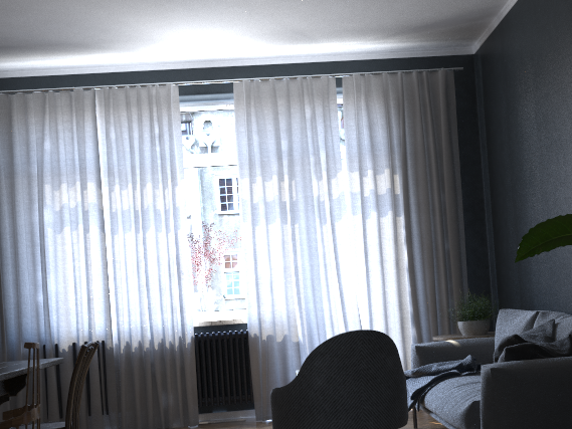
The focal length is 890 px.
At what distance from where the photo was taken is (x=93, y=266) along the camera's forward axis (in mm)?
7275

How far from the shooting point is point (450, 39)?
289 inches

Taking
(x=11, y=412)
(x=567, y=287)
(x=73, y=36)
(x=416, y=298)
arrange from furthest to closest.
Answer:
(x=416, y=298) > (x=73, y=36) > (x=567, y=287) > (x=11, y=412)

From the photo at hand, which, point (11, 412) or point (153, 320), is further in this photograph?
point (153, 320)

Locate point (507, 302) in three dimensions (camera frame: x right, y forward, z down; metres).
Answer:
(1.75, 6.96, 0.70)

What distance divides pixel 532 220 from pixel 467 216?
1.34 metres

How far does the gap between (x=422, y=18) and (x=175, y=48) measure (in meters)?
1.95

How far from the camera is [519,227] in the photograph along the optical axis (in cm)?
651

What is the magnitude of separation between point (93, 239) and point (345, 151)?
7.09 ft

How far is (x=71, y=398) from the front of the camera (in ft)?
14.8

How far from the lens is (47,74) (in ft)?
24.8

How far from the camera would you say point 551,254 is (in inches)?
228

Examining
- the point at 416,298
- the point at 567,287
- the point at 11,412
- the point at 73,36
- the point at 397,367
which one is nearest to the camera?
the point at 397,367

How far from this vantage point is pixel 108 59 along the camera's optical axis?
24.3 ft

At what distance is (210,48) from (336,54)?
1.08 metres

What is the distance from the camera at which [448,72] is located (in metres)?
7.42

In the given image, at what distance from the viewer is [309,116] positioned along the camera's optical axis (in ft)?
24.2

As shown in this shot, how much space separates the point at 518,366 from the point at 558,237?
2113mm

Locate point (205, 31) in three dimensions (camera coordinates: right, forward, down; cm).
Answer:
(-59, 679, -136)

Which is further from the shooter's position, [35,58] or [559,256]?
[35,58]

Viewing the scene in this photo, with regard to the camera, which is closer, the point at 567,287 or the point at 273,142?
the point at 567,287

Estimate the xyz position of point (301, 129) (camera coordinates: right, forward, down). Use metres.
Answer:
(0.13, 7.36, -0.70)

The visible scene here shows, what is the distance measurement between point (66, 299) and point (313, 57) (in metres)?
2.84
